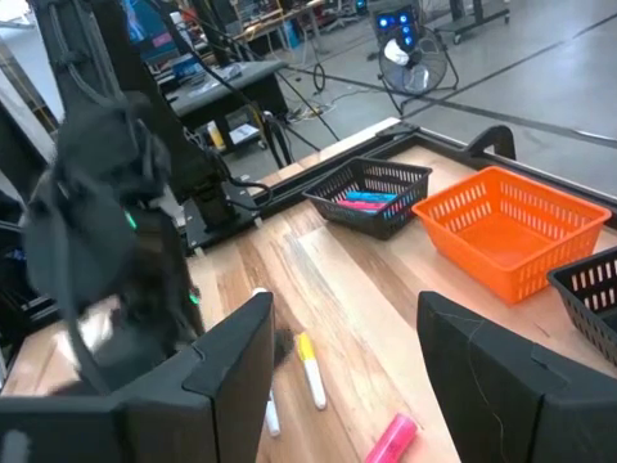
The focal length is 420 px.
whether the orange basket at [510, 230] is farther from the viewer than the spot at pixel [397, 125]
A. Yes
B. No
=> B. No
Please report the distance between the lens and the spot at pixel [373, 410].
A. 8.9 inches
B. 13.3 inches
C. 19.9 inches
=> B. 13.3 inches
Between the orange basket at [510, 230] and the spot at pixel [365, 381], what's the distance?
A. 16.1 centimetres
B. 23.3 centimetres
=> B. 23.3 centimetres
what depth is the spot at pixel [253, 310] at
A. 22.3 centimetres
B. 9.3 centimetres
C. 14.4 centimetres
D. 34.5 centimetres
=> B. 9.3 centimetres
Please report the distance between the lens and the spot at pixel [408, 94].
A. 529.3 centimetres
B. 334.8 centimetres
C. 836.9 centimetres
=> B. 334.8 centimetres
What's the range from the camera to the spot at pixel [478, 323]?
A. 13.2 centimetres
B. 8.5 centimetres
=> B. 8.5 centimetres
